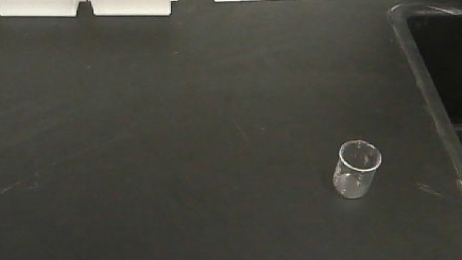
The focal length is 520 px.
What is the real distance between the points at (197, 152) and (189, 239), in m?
0.140
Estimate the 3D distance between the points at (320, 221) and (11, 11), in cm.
63.2
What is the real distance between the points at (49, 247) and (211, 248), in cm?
18.7
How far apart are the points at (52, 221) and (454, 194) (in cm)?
49.4
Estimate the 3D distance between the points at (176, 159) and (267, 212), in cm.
14.3
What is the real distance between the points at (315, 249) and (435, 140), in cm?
25.7
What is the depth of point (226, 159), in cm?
69.3
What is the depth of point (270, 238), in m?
0.611
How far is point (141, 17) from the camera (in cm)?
89.1
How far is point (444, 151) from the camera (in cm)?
69.5
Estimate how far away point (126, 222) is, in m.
0.621
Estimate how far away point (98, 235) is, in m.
0.609
